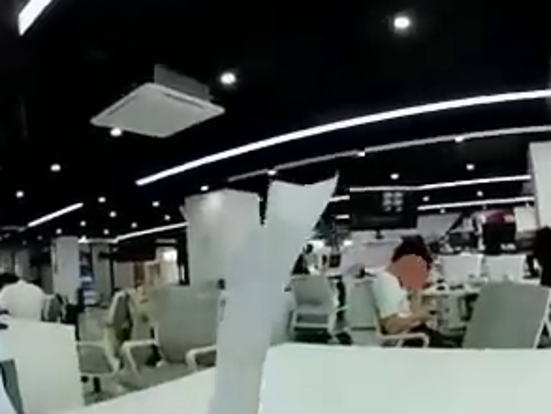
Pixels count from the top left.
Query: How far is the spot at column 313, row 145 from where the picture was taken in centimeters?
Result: 535cm
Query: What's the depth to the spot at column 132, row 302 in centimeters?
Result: 266cm
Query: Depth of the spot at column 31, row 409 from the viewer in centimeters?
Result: 162cm
